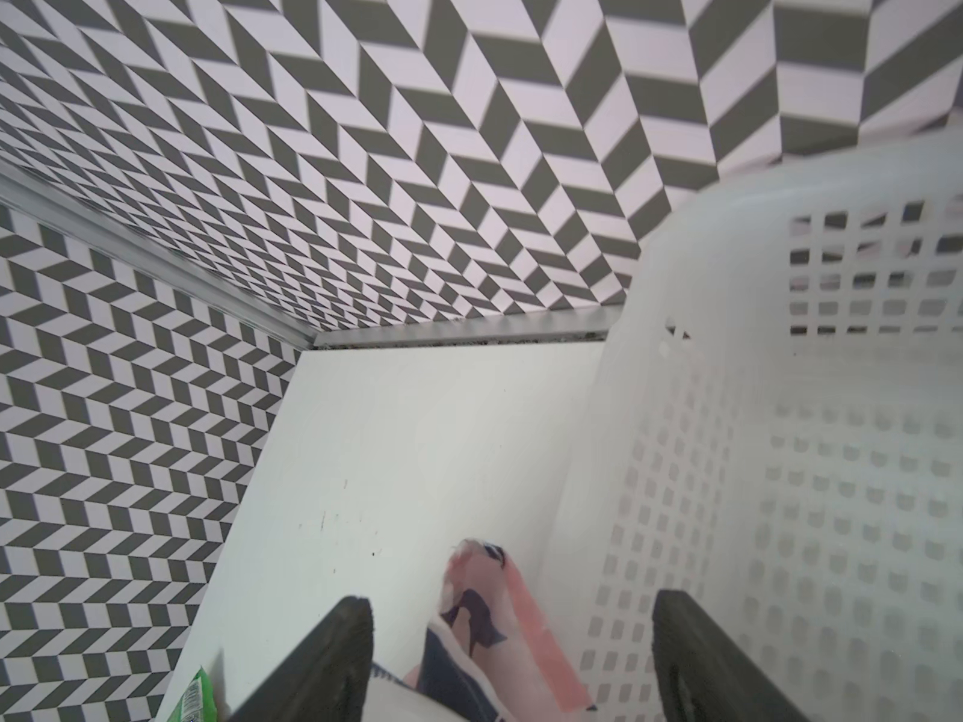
Tell me the sideways offset of the basket at (816, 438) relative to the end effector. Right: 164 mm
Still short of the basket at (816, 438) after the jaws advance 160 mm straight ahead? No
